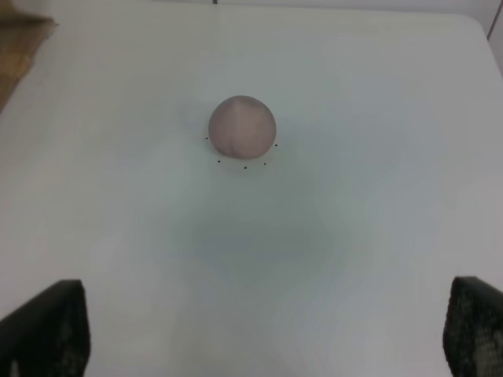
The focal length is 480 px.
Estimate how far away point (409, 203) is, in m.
0.47
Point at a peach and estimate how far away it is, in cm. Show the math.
Position in the image: (242, 127)
Edges: (208, 128), (276, 128)
Apparent span = 276 - 208 = 68 px
Physical span ~ 7.0 cm
Depth = focal length * physical span / apparent span = 480 * 7.0 / 68 = 49.4 cm
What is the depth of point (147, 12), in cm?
68.2
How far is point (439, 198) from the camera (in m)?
0.48
